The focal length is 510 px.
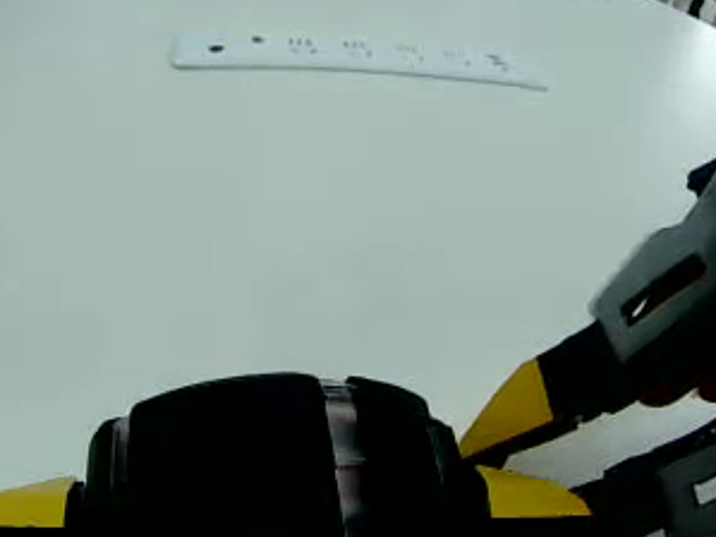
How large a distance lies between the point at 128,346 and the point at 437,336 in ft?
0.404

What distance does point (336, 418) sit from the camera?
0.274 feet

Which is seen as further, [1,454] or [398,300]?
[398,300]

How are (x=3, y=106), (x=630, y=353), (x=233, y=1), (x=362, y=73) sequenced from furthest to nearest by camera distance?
(x=233, y=1), (x=362, y=73), (x=3, y=106), (x=630, y=353)

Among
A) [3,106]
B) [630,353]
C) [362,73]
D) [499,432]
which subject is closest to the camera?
[630,353]

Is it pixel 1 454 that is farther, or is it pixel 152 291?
pixel 152 291

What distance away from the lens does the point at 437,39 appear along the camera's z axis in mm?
407

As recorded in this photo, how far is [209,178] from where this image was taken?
240 millimetres

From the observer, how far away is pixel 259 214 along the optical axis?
232 millimetres

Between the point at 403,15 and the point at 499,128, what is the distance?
18.1 cm

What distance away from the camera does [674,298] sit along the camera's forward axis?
11.8cm

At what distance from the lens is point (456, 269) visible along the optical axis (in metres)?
0.236

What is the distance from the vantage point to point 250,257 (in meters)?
0.214

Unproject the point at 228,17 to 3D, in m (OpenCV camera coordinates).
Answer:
(-0.100, -0.200, 0.361)

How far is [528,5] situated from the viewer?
555 millimetres

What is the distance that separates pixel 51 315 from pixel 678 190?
42.2 centimetres

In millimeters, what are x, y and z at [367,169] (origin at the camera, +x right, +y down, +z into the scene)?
(5, -53, 269)

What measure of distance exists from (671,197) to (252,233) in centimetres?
31.2

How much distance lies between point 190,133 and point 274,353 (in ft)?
0.463

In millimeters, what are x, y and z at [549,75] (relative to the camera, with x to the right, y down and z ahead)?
(179, -170, 415)

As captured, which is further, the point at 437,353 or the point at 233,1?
the point at 233,1

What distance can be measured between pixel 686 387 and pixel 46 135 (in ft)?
1.039

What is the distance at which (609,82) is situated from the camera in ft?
1.476
